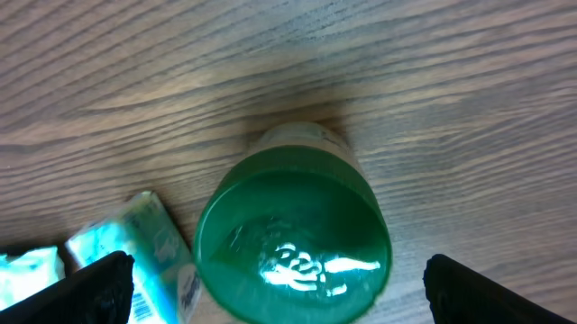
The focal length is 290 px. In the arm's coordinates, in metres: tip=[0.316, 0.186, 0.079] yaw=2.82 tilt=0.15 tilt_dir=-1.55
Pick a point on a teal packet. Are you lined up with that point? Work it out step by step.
Teal packet: at (139, 232)
Where the gripper would land: (285, 267)
Error right in the picture: about -0.080 m
Error up in the picture: about -0.019 m (measured parallel to the ground, though from here the point appears above the landing spot)
Picture right, in the arm's axes = (cos(yaw), sin(yaw)) = (cos(2.82), sin(2.82)) = (-0.949, 0.316)
Picture up, in the arm's axes = (-sin(yaw), cos(yaw)) = (-0.316, -0.949)
Move = error right * picture right + error up * picture up = -0.080 * (-0.949, 0.316) + (-0.019) * (-0.316, -0.949) = (0.082, -0.007) m
Goal = tip + move = (0.316, 0.186) + (0.082, -0.007) = (0.398, 0.179) m
Distance to move = sqrt(0.082^2 + (-0.007)^2) = 0.082 m
Lined up (within 0.02 m)? 0.082 >= 0.02, so no
